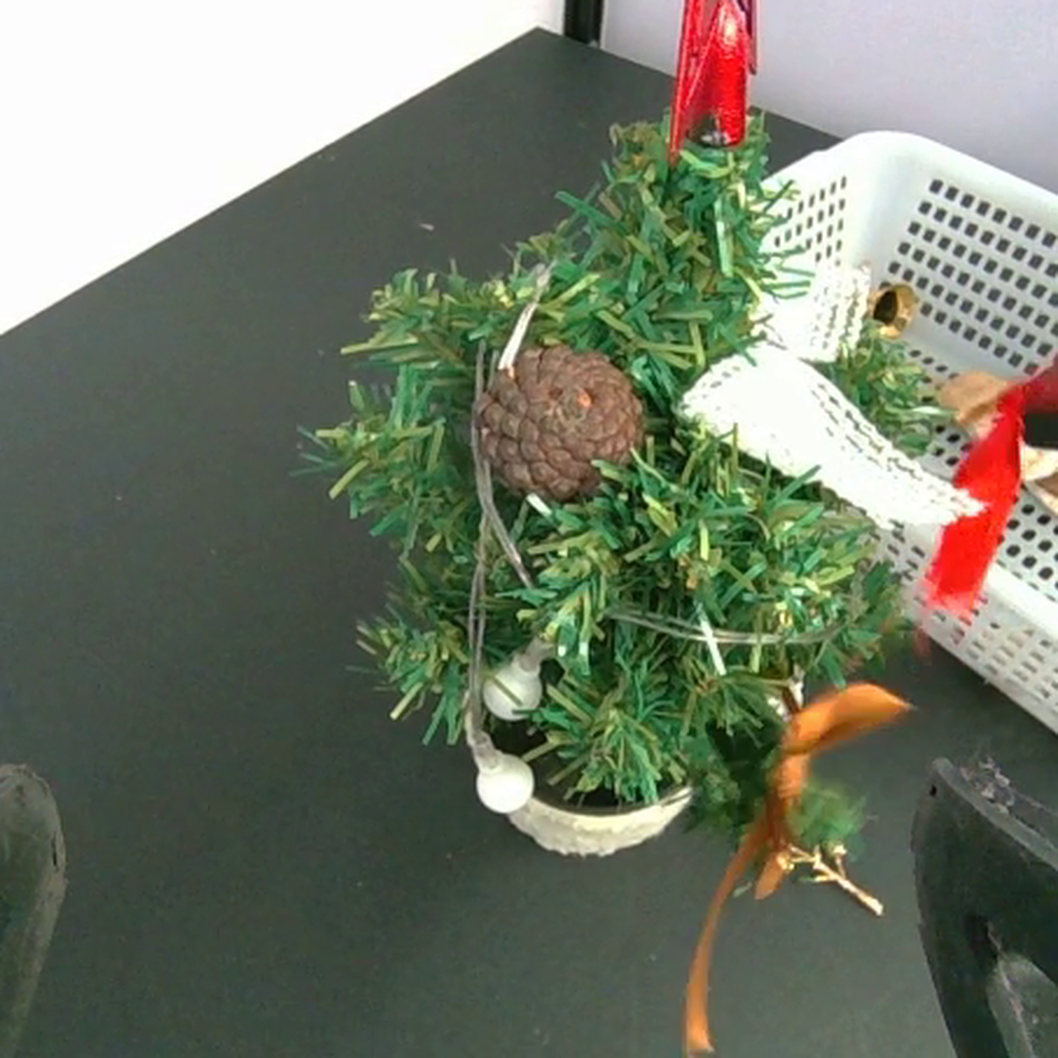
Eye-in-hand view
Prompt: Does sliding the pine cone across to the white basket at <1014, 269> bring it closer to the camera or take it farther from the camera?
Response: farther

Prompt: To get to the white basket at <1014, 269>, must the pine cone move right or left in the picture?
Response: right

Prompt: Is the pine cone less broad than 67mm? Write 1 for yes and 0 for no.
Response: 1

